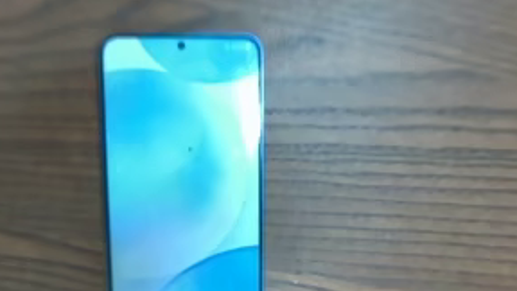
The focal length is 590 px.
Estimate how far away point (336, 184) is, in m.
0.29
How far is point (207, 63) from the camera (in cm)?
26.9
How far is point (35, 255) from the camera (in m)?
0.28
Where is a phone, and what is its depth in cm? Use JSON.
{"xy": [182, 79], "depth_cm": 26.9}
